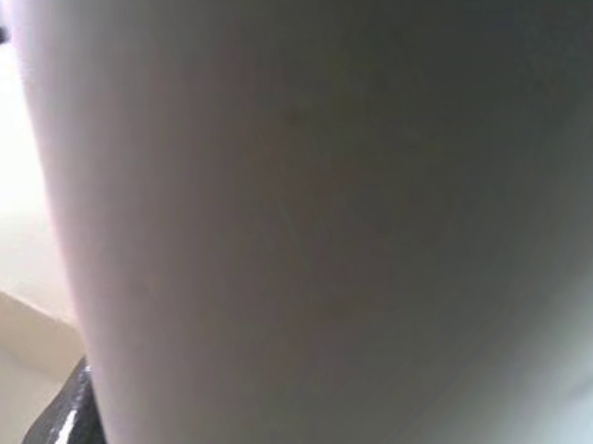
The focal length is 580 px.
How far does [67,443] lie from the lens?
0.194ft

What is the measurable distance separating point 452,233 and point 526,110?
0.41 inches

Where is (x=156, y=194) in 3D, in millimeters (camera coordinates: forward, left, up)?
(48, 12, 2)

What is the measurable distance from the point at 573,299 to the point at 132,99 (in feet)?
0.14

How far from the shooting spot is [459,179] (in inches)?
1.76

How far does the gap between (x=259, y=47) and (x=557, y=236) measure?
0.03 metres

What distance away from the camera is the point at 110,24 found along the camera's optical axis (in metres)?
0.04

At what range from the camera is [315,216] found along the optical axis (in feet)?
0.15

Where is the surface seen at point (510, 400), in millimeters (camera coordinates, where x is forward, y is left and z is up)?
(55, -20, -17)

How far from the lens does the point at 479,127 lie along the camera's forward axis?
4.4 centimetres

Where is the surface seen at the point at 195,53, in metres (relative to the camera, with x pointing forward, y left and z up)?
(0.043, 0.008, 0.013)

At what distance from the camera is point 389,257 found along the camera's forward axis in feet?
0.15

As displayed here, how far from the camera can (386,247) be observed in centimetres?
4.6

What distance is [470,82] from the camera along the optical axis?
0.04 meters

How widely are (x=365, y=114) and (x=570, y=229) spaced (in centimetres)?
2.0

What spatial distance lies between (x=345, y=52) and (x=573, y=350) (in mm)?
35

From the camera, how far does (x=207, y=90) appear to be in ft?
0.14

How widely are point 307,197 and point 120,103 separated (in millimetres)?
17
